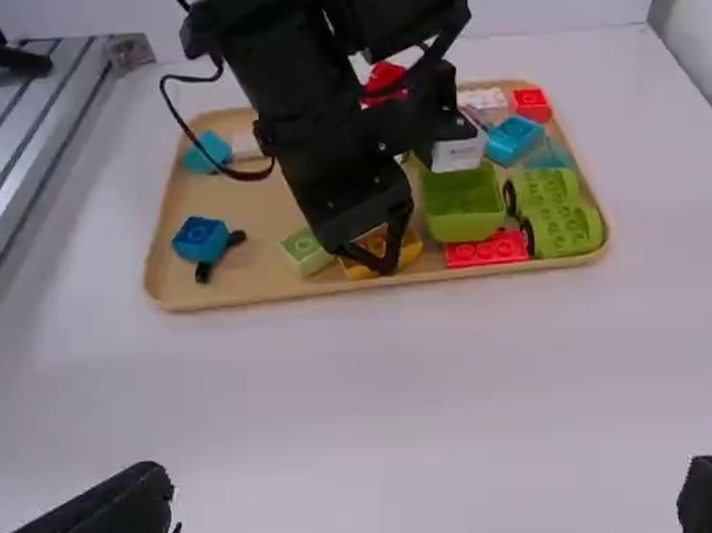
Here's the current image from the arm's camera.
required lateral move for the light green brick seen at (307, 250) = Left
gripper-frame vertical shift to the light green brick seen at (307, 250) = Down by 8.1 centimeters
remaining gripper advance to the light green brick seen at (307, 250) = 32.1 centimeters
